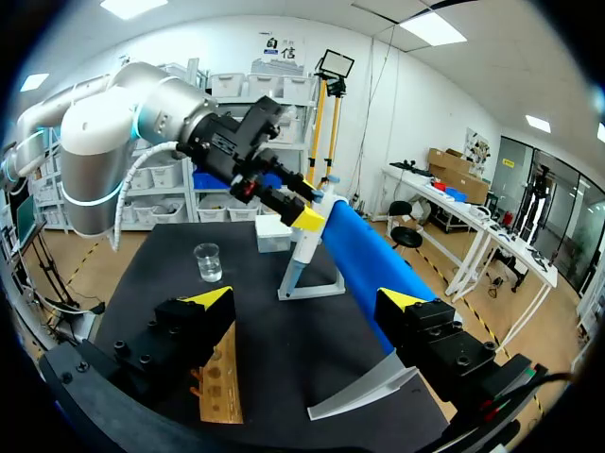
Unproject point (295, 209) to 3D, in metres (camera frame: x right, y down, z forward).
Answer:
(-0.012, -0.011, 0.204)

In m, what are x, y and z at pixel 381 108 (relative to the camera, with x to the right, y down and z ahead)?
(1.011, -1.522, 2.255)

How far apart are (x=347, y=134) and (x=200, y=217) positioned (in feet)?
6.46

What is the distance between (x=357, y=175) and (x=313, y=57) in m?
1.68

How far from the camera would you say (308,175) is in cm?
181.5

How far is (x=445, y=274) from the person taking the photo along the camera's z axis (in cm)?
170.8

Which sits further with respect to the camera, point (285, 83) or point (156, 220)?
point (156, 220)

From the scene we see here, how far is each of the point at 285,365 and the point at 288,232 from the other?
1.251 feet

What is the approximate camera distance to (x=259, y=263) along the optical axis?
55.1 cm

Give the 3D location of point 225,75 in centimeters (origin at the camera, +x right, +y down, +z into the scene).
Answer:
(-69.3, -123.7, 126.9)

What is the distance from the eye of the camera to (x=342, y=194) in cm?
269.8

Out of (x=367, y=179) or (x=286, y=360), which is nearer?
(x=286, y=360)

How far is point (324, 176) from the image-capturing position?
8.124 feet

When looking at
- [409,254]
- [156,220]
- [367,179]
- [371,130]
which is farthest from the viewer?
[367,179]

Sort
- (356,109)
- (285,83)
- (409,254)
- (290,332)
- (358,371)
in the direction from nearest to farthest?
(358,371) → (290,332) → (285,83) → (409,254) → (356,109)

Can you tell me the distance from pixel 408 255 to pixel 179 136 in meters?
2.31

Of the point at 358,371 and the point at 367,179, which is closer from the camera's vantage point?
the point at 358,371

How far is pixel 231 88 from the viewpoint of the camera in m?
1.36

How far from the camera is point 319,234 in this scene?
0.31m

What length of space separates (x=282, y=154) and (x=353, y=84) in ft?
4.24

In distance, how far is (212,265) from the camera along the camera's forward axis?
43.6 centimetres

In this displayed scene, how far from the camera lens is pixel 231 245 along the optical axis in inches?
23.98

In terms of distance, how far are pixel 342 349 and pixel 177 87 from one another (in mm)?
508
